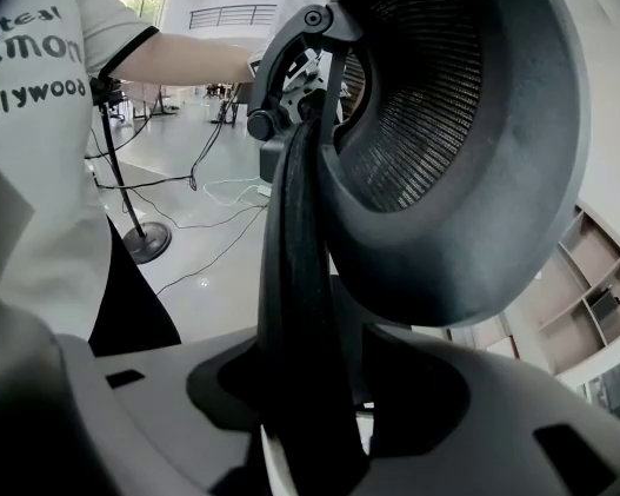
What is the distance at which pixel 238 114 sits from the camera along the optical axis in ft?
8.211

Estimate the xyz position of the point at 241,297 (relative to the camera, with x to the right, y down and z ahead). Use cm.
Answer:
(-38.1, 27.7, 95.8)

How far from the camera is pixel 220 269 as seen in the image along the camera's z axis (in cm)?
104.1

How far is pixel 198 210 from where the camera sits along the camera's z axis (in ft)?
4.285

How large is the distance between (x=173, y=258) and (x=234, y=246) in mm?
431

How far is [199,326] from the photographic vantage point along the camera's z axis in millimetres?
839

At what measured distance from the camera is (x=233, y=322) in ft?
2.877

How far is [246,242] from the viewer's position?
46.04 inches

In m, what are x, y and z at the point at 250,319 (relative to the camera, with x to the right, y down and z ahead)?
(-0.318, 0.378, 0.894)

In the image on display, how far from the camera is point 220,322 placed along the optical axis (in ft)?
2.847

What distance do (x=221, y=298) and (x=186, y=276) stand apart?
288mm

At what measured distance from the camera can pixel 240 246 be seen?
1144 mm

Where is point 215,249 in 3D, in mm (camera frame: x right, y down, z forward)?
(-624, 12, 1120)

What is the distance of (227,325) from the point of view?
863 mm

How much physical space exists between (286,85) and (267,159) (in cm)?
14.7
